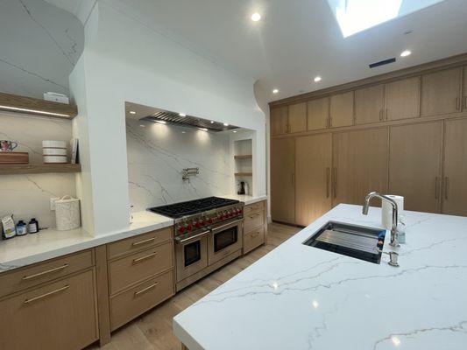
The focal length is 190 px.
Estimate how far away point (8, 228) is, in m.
1.394
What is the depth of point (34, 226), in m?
1.526
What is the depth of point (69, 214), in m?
1.598
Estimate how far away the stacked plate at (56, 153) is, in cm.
152.7
